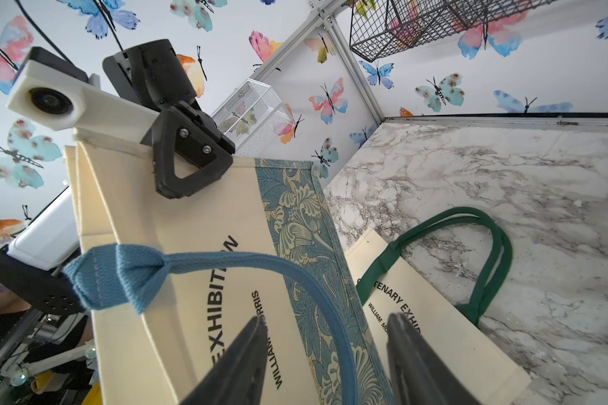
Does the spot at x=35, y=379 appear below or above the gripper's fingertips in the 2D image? below
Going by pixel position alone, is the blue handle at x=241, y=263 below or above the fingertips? above
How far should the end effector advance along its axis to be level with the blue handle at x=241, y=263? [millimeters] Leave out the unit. 64
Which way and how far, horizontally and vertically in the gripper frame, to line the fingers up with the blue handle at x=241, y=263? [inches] left 2.3 / down 0.9
